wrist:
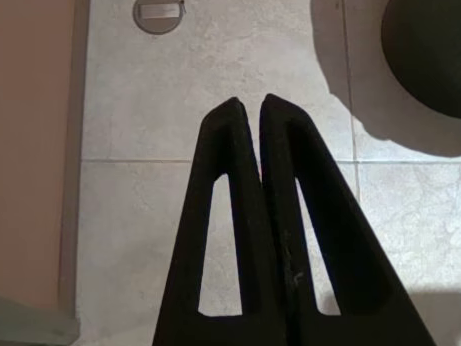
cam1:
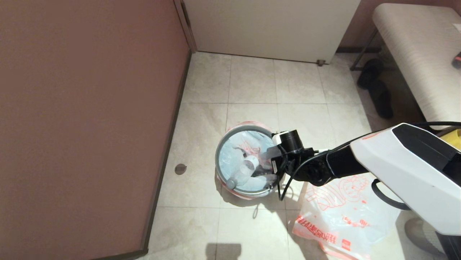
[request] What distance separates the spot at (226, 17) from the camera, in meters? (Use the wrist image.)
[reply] about 0.787 m
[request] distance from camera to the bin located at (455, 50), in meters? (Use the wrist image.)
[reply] about 0.628 m
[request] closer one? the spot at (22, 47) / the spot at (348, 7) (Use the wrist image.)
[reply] the spot at (22, 47)
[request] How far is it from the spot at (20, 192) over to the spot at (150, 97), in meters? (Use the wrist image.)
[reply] about 0.287 m
